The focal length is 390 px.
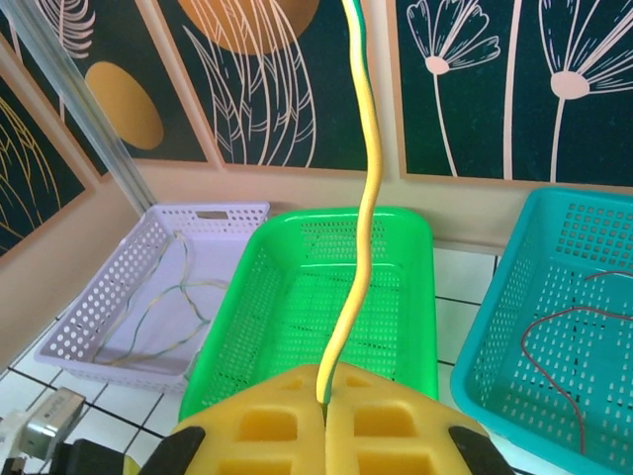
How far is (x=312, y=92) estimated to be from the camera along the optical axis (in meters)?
0.572

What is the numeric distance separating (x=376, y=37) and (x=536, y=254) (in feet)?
1.184

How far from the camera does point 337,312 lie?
0.579 metres

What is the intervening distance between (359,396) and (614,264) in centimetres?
59.6

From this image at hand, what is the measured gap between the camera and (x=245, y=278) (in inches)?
21.56

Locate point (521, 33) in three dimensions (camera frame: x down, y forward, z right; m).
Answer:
(-0.227, 0.421, 0.224)

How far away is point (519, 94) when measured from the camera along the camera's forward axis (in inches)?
18.31

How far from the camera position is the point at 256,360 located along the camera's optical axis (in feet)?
1.743

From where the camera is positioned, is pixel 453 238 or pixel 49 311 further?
pixel 49 311

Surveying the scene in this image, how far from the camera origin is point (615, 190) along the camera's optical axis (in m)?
0.498

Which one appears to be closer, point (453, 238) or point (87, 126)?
point (453, 238)

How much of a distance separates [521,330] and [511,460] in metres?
0.160

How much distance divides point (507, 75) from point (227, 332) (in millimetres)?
458

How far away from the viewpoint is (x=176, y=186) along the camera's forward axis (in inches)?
34.01

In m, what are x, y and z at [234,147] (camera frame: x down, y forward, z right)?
(-0.171, 0.711, -0.148)

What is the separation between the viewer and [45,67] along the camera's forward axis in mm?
702

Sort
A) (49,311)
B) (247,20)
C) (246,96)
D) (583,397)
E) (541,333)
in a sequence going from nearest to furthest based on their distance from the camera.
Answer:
(583,397) → (541,333) → (247,20) → (246,96) → (49,311)

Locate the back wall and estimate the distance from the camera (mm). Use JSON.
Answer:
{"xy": [475, 89], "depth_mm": 480}
